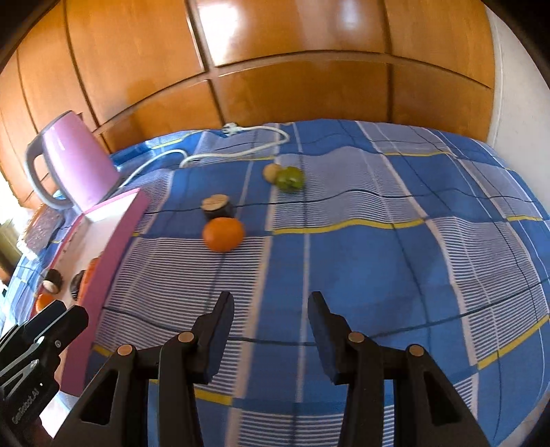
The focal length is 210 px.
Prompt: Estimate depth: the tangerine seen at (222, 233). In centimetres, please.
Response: 18.4 centimetres

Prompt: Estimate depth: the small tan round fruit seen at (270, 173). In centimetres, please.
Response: 26.0 centimetres

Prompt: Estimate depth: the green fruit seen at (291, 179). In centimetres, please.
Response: 23.3 centimetres

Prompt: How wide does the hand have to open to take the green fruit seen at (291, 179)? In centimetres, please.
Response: 3.3 centimetres

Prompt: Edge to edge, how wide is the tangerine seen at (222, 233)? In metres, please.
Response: 0.040 metres

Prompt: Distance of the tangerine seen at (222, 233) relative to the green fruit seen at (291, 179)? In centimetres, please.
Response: 10.4 centimetres

